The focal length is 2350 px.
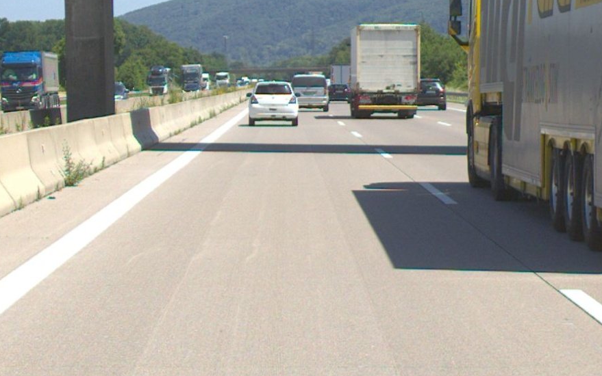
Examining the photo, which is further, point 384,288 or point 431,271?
point 431,271

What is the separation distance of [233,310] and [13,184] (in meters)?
11.5

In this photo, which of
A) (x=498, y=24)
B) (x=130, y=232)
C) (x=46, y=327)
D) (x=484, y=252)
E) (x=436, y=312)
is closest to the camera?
(x=46, y=327)

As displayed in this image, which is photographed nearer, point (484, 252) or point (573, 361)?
point (573, 361)

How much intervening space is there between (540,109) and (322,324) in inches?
483

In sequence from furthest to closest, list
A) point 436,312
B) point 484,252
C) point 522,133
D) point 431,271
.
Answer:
point 522,133 → point 484,252 → point 431,271 → point 436,312

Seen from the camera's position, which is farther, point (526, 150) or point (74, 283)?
point (526, 150)

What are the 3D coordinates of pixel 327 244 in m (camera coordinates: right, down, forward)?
(0.23, 0.50, 21.00)

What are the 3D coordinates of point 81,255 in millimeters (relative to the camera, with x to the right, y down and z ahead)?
(-1834, 558, 19689)

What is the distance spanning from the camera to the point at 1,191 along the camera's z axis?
25.1m

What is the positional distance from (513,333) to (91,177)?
65.2 feet

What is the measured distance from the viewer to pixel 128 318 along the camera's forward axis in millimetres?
14834

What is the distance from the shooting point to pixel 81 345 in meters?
13.2

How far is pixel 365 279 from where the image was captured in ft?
57.6

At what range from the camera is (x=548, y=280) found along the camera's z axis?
1765 cm

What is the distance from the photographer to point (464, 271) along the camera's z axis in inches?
722

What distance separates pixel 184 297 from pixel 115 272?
7.10ft

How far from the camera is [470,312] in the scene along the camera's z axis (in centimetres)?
1523

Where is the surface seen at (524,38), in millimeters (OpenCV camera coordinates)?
(2679, -1784, 28062)

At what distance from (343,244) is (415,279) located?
3.35 metres

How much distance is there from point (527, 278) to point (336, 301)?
2.35m

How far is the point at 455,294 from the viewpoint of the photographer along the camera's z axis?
1653cm

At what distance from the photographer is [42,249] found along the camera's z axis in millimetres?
20578
